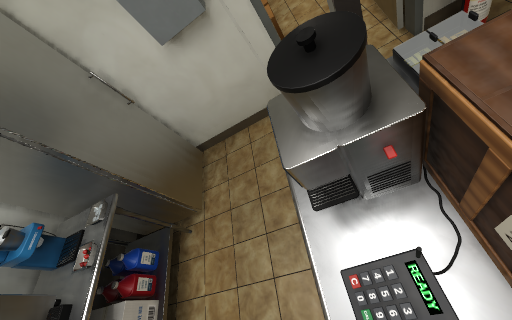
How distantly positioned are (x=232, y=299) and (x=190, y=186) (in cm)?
100.0

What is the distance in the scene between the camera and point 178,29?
1426 mm

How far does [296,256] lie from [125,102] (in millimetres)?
1771

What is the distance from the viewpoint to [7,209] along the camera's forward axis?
1576 millimetres

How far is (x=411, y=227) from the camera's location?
53.5 centimetres

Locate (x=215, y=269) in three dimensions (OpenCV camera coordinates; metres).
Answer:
(-0.323, 0.874, 1.784)

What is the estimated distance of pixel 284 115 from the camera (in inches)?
19.69

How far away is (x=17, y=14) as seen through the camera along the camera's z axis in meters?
1.34

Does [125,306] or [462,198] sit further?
[125,306]

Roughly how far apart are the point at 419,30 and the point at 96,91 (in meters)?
2.52

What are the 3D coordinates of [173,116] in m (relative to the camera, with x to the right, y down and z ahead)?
(-0.782, -0.412, 2.118)

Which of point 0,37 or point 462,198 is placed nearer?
point 462,198

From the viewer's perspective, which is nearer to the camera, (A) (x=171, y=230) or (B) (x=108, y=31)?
(B) (x=108, y=31)

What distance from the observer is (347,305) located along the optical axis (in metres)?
0.53

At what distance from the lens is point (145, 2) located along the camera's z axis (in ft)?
4.23

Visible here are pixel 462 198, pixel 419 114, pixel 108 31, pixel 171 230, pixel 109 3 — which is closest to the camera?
pixel 419 114

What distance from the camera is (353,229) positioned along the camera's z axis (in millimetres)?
598

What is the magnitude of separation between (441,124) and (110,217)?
170.3 centimetres

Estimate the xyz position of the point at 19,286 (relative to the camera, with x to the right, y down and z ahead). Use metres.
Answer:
(-1.560, 0.835, 1.475)

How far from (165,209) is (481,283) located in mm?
1981

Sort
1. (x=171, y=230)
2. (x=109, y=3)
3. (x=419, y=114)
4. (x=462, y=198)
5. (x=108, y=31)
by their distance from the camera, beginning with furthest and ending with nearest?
(x=171, y=230) → (x=108, y=31) → (x=109, y=3) → (x=462, y=198) → (x=419, y=114)

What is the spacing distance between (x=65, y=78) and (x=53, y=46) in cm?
26.3

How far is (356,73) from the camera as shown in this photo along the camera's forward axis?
326mm
